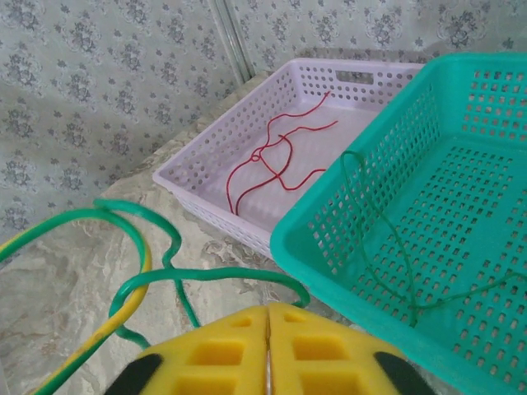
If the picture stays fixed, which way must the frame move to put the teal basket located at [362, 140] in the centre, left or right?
right

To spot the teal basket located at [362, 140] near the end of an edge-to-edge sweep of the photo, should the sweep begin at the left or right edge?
left

